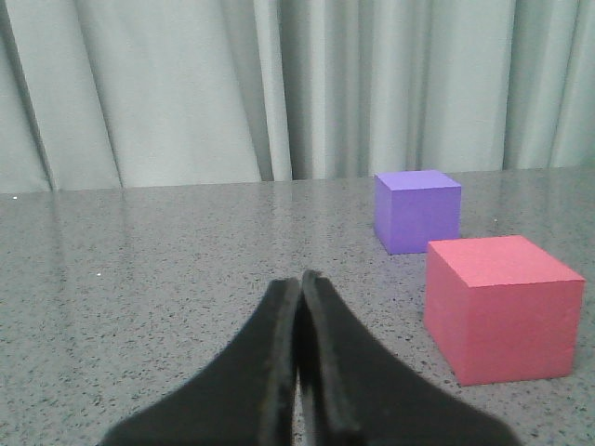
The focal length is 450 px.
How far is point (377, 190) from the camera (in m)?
0.436
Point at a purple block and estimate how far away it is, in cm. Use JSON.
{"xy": [417, 210], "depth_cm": 39.1}
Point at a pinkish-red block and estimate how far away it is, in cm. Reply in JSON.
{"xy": [501, 307], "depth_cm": 23.0}
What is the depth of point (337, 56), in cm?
62.2
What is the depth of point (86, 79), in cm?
60.5
